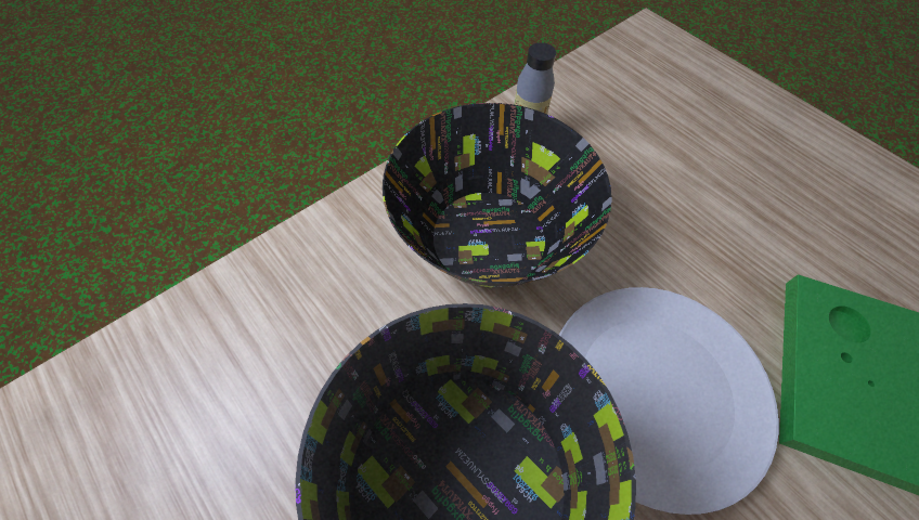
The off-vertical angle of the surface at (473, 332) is 1 degree.
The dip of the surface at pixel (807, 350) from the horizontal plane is 0 degrees.
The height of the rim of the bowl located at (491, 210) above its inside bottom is 10 centimetres.
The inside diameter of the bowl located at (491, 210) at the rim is 21 centimetres.
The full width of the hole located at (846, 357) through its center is 1 centimetre.
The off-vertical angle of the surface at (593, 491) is 1 degree.
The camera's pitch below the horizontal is 60 degrees.
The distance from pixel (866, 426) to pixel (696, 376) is 14 centimetres.
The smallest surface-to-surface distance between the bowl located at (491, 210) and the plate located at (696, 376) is 5 centimetres.
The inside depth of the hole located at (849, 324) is 1 centimetre.
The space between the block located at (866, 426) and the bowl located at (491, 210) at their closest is 23 centimetres.
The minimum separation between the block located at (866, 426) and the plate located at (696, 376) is 1 centimetre.
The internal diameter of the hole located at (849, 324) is 4 centimetres.
